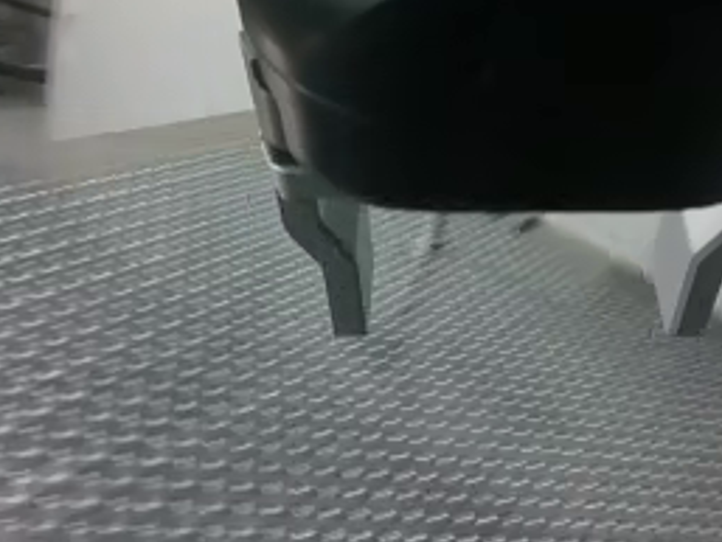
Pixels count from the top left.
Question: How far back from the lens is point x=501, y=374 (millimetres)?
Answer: Its depth is about 564 mm.

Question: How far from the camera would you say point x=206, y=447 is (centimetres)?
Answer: The depth is 44.1 cm.

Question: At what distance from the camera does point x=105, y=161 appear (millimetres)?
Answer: Point x=105, y=161 sits about 677 mm away.

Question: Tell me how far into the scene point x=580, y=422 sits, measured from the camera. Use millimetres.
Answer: The depth is 539 mm.

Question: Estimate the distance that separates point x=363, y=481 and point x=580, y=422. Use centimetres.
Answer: Straight line: 16.8 cm.

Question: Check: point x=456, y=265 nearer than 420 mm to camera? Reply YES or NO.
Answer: NO.

